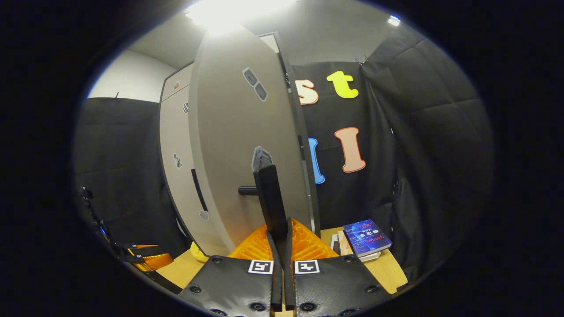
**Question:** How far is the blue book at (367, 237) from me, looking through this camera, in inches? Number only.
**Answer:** 18

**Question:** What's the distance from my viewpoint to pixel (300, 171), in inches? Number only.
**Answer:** 12

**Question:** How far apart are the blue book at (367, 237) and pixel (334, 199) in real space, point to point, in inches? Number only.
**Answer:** 16

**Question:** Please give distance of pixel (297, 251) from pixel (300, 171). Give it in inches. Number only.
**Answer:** 9

